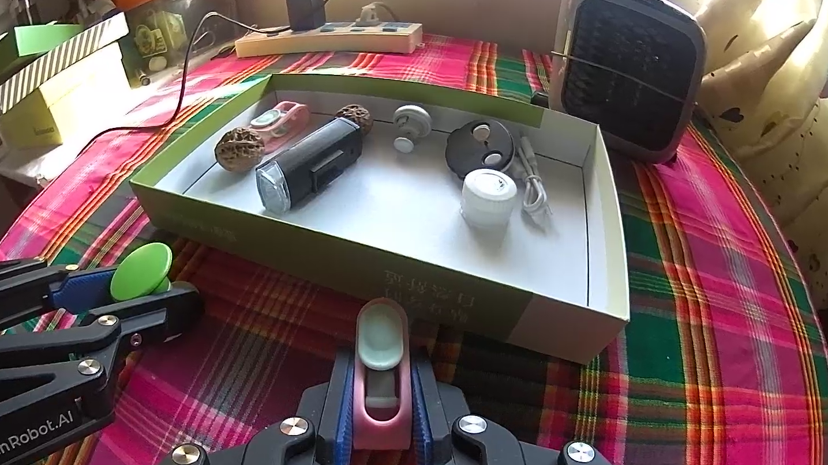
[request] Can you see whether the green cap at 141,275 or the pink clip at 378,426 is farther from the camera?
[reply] green cap
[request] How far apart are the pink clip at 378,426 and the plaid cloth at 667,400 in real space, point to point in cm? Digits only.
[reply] 12.6
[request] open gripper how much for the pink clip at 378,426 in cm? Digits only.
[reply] 1.7
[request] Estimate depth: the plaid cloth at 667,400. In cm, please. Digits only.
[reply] 10.8
